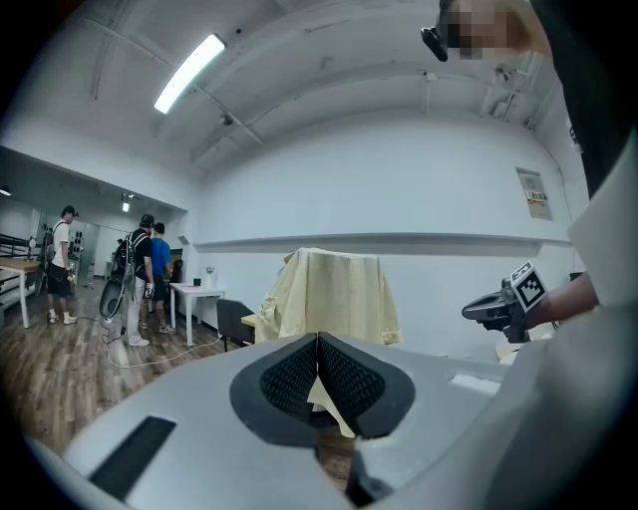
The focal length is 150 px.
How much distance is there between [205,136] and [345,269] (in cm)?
344.2

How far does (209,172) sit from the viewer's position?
2.644 meters

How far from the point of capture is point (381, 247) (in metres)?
1.290

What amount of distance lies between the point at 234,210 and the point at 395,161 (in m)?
2.142

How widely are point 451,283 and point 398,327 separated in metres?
1.005

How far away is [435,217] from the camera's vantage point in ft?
3.410

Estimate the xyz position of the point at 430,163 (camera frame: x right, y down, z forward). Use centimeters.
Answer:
(102.5, -85.4, 107.8)

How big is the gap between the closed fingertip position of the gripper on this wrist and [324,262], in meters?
0.324

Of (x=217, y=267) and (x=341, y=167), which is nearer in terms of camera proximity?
(x=341, y=167)

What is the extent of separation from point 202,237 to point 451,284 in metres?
3.522

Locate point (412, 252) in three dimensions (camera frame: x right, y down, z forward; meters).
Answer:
(0.798, -0.031, 1.173)

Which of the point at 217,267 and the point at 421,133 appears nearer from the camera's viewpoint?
the point at 421,133

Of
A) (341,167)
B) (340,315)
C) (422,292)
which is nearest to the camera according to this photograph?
(340,315)

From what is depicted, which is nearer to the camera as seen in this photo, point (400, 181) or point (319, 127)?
point (400, 181)

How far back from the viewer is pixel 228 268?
6.953ft

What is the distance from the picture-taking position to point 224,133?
1749 mm

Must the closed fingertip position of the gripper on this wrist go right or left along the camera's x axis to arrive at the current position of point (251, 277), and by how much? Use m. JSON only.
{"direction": "left", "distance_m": 0.901}

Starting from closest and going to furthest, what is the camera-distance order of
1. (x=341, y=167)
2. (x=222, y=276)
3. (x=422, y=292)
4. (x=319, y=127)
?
(x=422, y=292)
(x=341, y=167)
(x=319, y=127)
(x=222, y=276)

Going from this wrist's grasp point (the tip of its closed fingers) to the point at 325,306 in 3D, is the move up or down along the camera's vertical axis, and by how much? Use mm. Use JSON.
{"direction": "down", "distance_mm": 93}

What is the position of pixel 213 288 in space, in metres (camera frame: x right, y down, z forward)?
(-1.691, 0.520, 2.119)

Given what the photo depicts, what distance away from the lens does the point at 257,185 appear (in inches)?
74.13

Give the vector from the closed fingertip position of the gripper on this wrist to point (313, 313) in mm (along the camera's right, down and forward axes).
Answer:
(-24, 112, 309)

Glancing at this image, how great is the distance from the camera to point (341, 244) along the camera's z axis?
4.761 ft

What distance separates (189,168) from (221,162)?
72.9 centimetres

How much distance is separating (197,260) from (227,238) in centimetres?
132.3

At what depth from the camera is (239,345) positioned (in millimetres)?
1734

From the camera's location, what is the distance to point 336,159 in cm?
145.5
